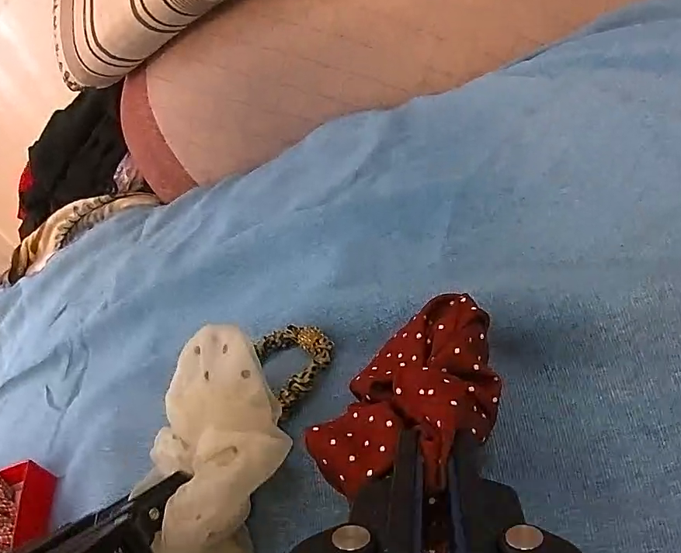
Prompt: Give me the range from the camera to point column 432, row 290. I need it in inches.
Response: 9.2

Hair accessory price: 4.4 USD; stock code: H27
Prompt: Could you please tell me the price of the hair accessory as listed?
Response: 4.4 USD

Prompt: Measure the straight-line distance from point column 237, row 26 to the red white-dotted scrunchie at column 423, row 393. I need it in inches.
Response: 18.7

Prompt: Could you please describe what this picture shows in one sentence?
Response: A black gripper is at a dark red, white-dotted piece of fabric on a blue cloth, with a cream spotted fabric piece and a leopard-print hair tie beside it.

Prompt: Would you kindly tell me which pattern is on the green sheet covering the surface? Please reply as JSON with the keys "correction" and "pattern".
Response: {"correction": "The sheet is blue, not green.", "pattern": "none, it looks plain"}

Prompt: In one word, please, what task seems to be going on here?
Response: Grasping

